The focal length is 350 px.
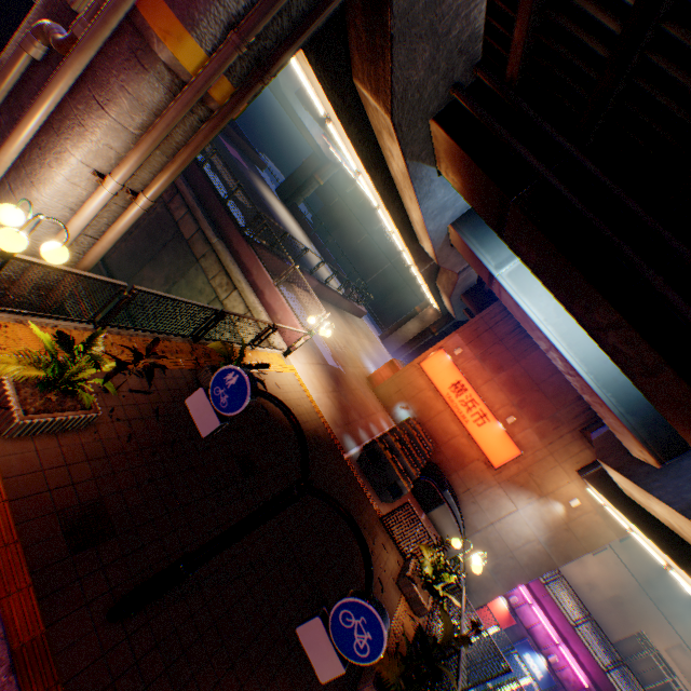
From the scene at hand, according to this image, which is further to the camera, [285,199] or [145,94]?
[285,199]

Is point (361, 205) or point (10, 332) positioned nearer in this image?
point (10, 332)

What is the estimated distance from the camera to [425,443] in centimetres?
1872

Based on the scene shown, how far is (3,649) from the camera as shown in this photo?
11.0 ft

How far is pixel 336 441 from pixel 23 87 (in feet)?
36.4

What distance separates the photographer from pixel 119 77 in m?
4.58

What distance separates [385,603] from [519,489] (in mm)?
11825

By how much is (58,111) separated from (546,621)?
95.9 feet

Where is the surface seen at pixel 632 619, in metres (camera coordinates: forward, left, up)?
(34.97, -29.01, -27.70)

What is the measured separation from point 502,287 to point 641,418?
18.0 ft

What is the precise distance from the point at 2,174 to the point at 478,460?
19922mm

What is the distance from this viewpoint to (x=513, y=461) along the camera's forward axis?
58.4 feet

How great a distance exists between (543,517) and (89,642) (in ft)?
62.5

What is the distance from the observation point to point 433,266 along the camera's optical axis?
1958 centimetres

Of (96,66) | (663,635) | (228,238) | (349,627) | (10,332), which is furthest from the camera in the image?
(663,635)

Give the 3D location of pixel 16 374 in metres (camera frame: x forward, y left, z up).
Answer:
(4.29, 4.08, -0.35)

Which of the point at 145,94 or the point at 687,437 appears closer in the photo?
the point at 145,94

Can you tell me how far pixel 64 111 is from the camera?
489cm

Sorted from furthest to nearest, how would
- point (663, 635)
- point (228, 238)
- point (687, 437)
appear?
point (663, 635)
point (228, 238)
point (687, 437)

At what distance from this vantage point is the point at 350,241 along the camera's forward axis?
48969 mm

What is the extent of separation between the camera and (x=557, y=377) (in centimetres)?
1742

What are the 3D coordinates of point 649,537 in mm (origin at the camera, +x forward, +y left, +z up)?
(9734, -8563, -5400)

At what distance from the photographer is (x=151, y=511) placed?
5.40 m
